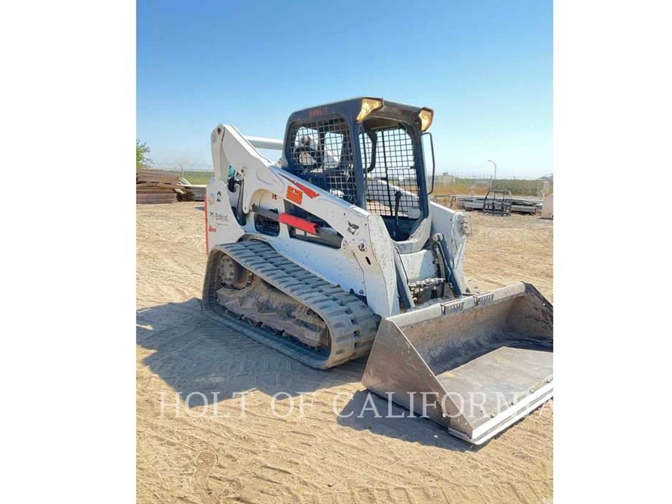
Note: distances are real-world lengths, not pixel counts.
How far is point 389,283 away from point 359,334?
0.50m

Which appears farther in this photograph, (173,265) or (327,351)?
(173,265)

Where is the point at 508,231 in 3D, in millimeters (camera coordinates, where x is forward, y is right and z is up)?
(13993, 4864, 582)

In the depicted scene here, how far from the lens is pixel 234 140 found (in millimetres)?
5513

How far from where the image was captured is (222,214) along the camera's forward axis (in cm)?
579

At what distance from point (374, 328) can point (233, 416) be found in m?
1.30

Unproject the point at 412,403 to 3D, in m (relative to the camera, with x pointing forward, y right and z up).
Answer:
(3.20, 0.49, -0.98)

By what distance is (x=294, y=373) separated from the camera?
3.92 metres

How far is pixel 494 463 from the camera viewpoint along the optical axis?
273 cm

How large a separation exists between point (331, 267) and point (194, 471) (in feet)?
7.32

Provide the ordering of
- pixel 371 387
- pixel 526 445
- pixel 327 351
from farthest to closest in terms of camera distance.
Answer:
pixel 327 351
pixel 371 387
pixel 526 445

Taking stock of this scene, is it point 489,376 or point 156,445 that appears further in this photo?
point 489,376

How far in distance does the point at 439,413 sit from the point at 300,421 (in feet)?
2.89

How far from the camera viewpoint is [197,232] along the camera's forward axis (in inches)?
466

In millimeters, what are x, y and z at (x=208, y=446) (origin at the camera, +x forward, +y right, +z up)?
(2905, -746, -1134)

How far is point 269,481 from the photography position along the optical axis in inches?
101

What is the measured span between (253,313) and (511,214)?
1693cm

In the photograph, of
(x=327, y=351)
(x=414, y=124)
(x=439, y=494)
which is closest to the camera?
(x=439, y=494)

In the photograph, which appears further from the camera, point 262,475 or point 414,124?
point 414,124

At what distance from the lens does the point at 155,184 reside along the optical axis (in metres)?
18.6

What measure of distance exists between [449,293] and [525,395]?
4.70 ft

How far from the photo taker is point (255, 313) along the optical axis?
16.1 ft

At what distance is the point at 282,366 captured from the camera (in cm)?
405
